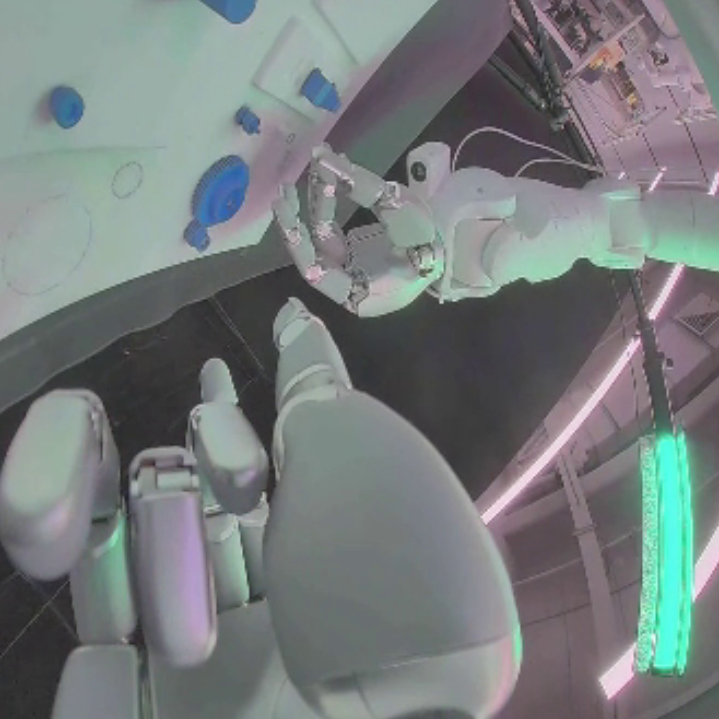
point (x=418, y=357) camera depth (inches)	42.9
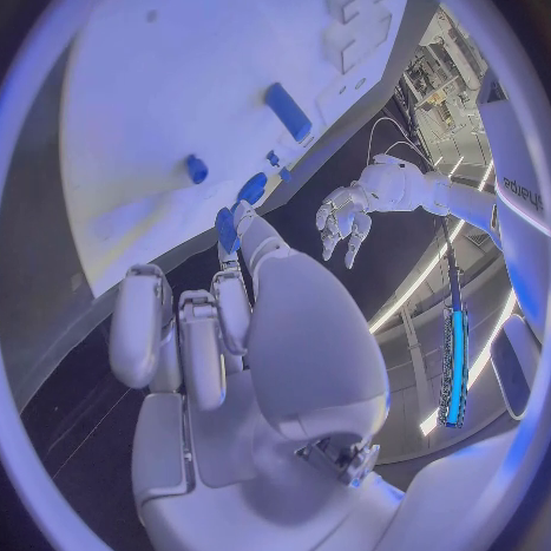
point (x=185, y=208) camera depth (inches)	6.1
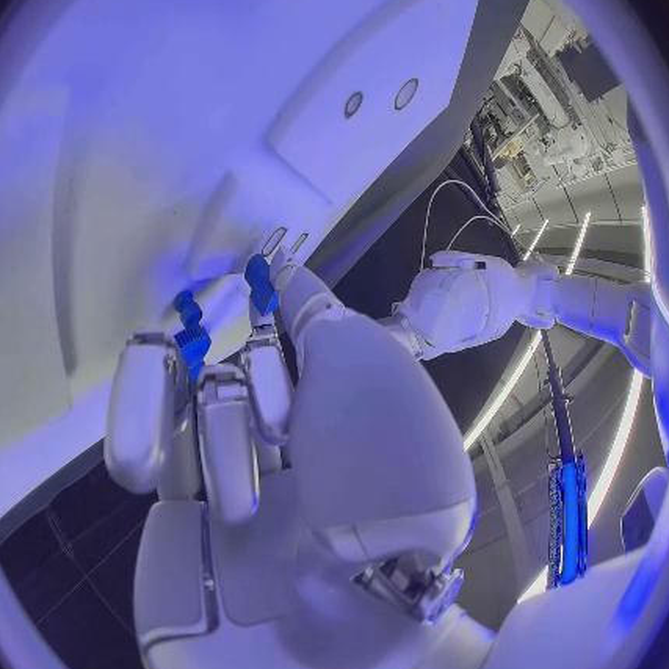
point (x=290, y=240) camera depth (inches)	6.5
